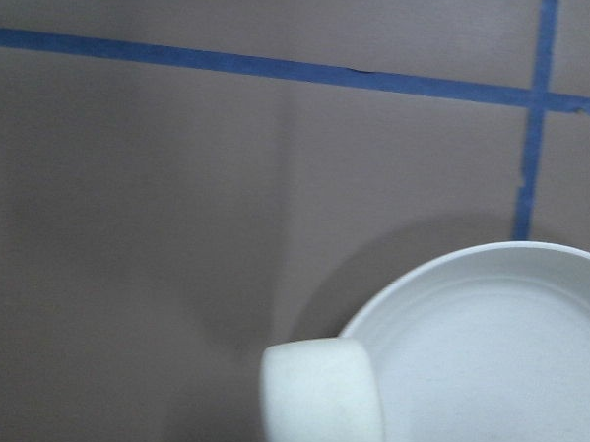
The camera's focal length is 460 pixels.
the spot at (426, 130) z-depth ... 25.0 centimetres
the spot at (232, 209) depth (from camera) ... 24.3 centimetres
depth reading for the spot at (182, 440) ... 23.8 centimetres
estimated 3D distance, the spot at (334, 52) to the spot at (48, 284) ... 19.4 centimetres
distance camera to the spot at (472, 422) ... 24.1 centimetres
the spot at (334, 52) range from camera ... 24.9 centimetres
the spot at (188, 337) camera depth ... 24.0 centimetres
